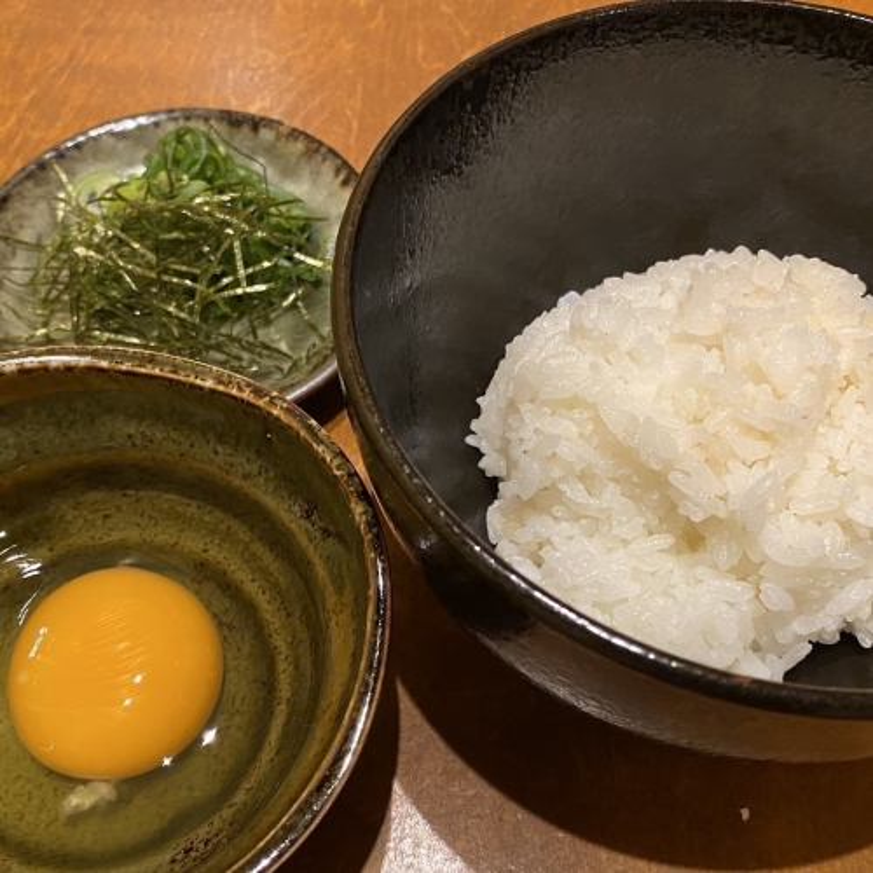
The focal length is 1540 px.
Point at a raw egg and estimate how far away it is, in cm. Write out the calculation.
Location: (114, 674)
Endpoints: (27, 748), (199, 603)
Span in pixels = √((199 - 27)² + (748 - 603)²) = 225 px
Actual span ≈ 4.1 cm
Depth = focal length × actual span / span in pixels = 1540 × 4.1 / 225 = 28.1 cm
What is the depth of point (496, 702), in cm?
28.7
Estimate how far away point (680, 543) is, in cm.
27.7
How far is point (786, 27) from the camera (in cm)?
29.9
